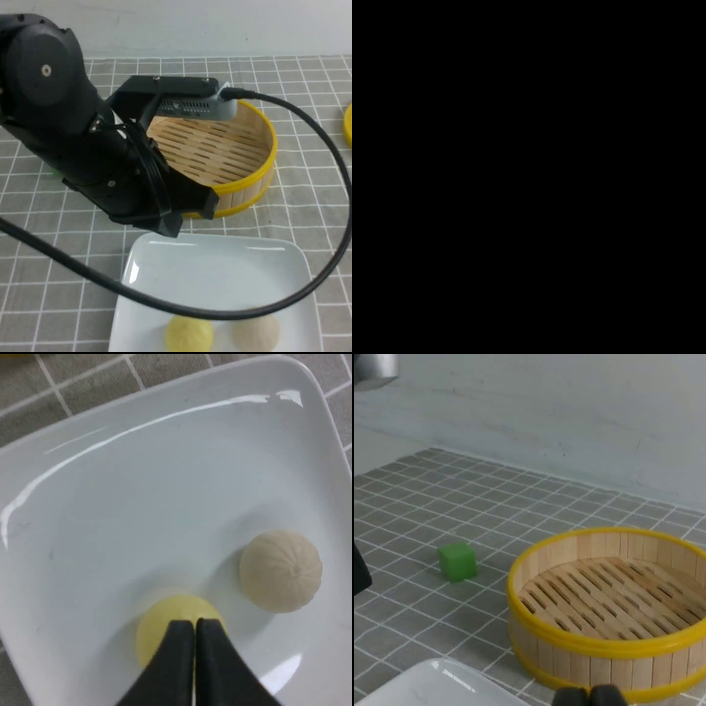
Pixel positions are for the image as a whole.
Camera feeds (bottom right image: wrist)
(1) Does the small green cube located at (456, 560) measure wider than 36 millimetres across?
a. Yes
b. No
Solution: a.
